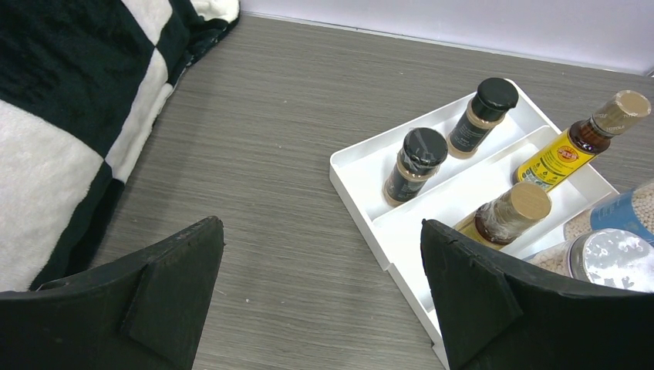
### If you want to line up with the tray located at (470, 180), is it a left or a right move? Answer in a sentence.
Relative to the end effector, the tray located at (470, 180) falls on the right.

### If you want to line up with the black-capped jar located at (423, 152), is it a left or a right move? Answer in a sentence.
Relative to the end effector, the black-capped jar located at (423, 152) falls on the right.

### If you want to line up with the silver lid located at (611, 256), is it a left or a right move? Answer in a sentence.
Relative to the end effector, the silver lid located at (611, 256) falls on the right.

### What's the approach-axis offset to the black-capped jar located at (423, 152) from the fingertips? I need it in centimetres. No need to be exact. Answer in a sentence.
Counting only the direction the gripper points, the black-capped jar located at (423, 152) is ahead of the jaw tips by 13 centimetres.

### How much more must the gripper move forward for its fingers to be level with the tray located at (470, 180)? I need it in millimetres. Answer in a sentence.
Looking down the gripper's axis, the fingertips are behind the tray located at (470, 180) by 184 millimetres.

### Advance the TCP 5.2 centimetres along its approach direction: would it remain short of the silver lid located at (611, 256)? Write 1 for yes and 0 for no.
0

